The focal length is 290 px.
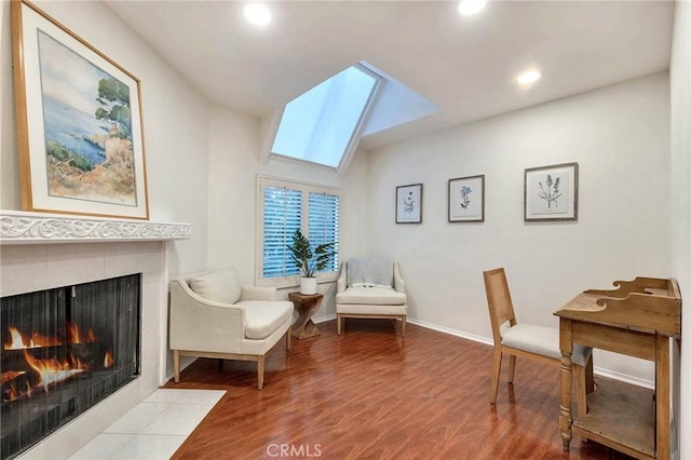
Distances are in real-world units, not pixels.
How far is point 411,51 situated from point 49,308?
2763mm

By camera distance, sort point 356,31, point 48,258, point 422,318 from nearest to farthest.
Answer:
1. point 48,258
2. point 356,31
3. point 422,318

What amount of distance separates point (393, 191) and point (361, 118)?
3.79 ft

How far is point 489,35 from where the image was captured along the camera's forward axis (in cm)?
197

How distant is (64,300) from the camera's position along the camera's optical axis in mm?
1553

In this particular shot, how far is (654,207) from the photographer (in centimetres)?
233

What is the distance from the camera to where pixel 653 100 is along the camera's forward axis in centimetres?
235

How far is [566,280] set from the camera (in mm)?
2762

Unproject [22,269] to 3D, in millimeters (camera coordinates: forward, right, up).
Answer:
(1287, -1445, -176)

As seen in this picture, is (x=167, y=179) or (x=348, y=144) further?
(x=348, y=144)

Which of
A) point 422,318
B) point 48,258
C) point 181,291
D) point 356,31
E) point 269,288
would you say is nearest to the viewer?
point 48,258

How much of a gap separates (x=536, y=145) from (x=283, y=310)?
9.94 ft

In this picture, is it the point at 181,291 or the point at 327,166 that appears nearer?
the point at 181,291

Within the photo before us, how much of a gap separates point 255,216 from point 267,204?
21cm

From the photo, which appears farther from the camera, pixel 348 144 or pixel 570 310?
pixel 348 144

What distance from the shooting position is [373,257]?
460 cm

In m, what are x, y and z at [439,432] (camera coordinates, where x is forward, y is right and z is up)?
(1.79, 0.59, -1.26)

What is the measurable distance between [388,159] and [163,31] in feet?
10.2

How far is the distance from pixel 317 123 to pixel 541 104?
101 inches

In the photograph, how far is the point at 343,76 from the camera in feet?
12.2

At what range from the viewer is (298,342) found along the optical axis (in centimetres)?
325

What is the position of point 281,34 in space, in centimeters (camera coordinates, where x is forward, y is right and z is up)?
(196, -44, 133)

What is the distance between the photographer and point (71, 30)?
152 cm
